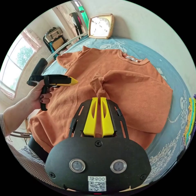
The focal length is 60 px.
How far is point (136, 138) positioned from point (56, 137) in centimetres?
36.3

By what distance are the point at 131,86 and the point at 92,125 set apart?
22.9 centimetres

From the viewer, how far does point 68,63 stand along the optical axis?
0.361 meters

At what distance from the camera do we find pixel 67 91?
287mm

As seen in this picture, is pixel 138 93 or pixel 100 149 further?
pixel 138 93

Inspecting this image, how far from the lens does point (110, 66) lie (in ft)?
0.913

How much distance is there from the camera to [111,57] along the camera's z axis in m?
0.297

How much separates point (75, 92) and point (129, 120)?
270 mm

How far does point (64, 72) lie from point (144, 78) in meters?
0.514

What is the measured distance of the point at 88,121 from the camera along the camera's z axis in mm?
70

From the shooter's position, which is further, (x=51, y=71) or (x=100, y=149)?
(x=51, y=71)

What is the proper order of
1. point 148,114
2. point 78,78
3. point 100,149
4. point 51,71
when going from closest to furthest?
point 100,149 < point 148,114 < point 78,78 < point 51,71

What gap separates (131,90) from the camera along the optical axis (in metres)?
0.213

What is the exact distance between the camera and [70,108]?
0.255 m

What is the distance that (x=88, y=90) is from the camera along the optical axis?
0.256m

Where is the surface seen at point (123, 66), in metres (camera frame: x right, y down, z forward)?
(0.129, -0.174, 0.256)

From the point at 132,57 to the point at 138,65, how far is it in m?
0.066

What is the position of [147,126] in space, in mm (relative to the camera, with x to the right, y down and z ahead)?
(179, 102, 153)

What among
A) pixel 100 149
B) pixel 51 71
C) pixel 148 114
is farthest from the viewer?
pixel 51 71

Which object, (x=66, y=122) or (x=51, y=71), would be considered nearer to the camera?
(x=66, y=122)

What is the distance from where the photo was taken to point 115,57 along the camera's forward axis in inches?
11.40

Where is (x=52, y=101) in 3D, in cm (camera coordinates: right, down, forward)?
(-29.7, 1.1, 29.0)

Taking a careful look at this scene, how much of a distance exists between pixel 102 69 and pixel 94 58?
11.8 centimetres
